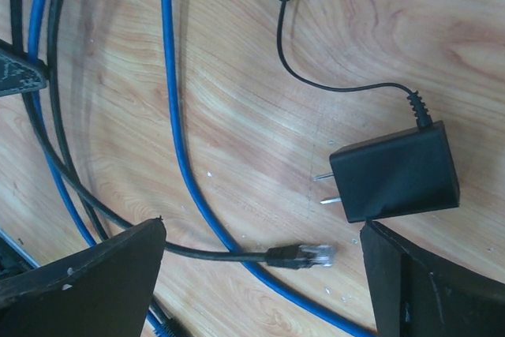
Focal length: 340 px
> Compared to 20 mm, is the adapter @ column 394, row 173 wider?
yes
> At what distance from the camera does the adapter @ column 394, row 173 appear? Tell me briefly.
Close to 143 mm.
